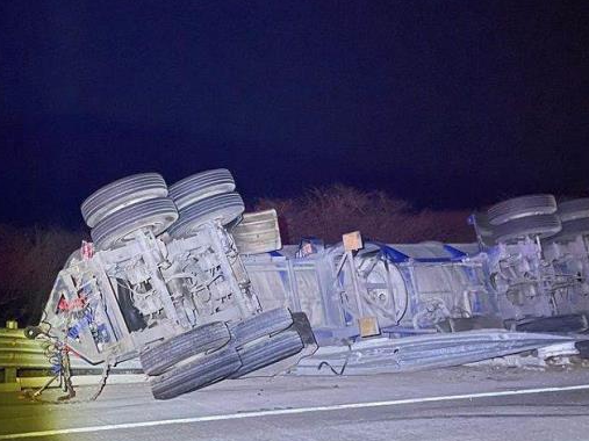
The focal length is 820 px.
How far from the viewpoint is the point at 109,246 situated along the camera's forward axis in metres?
8.75

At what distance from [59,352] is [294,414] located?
326 centimetres

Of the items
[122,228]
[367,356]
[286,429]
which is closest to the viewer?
[286,429]

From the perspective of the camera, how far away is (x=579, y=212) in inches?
488

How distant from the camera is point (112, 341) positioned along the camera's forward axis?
904cm

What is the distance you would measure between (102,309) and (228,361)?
63.6 inches

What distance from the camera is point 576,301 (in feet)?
40.7

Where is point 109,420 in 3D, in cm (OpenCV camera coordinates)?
(-169, 183, 739)

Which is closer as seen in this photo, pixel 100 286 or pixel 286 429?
pixel 286 429

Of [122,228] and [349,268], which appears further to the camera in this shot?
[349,268]

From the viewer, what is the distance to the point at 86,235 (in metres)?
29.8

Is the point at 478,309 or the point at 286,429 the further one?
the point at 478,309

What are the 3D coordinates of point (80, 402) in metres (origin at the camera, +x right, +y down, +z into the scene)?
(-2.33, 1.98, 8.78)

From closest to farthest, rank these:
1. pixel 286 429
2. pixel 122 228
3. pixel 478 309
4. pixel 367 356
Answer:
pixel 286 429 < pixel 122 228 < pixel 367 356 < pixel 478 309

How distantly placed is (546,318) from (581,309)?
3.75 feet

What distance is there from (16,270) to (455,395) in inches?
823

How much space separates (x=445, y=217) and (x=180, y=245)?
1313 inches

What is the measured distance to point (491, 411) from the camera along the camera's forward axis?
24.8 feet

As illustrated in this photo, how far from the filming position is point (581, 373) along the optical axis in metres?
10.7

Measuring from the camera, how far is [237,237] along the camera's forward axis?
10.5m

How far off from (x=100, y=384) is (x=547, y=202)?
269 inches

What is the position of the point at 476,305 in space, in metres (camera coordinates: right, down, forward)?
(2.65, 1.25, 12.24)

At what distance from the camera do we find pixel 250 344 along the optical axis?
347 inches
